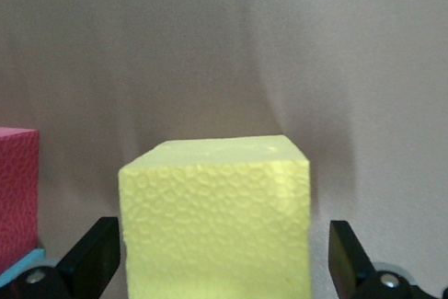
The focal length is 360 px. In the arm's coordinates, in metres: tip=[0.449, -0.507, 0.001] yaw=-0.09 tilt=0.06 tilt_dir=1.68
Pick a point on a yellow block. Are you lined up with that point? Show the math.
Yellow block: at (215, 228)
Going straight down, the gripper lands at: (225, 238)
Gap right in the picture ~ 0.003 m
Gap up in the picture ~ 0.027 m
Picture right, in the arm's axes = (cos(yaw), sin(yaw)) = (cos(-0.09), sin(-0.09)) = (0.996, -0.090)
Picture up, in the arm's axes = (-sin(yaw), cos(yaw)) = (0.090, 0.996)
Move = gap right * picture right + gap up * picture up = 0.003 * (0.996, -0.090) + 0.027 * (0.090, 0.996) = (0.005, 0.027) m
New position = tip + move = (0.449, -0.507) + (0.005, 0.027) = (0.454, -0.480) m
Length of the move = sqrt(0.005**2 + 0.027**2) = 0.027 m
Lined up (within 0.02 m)? 0.027 >= 0.02, so no
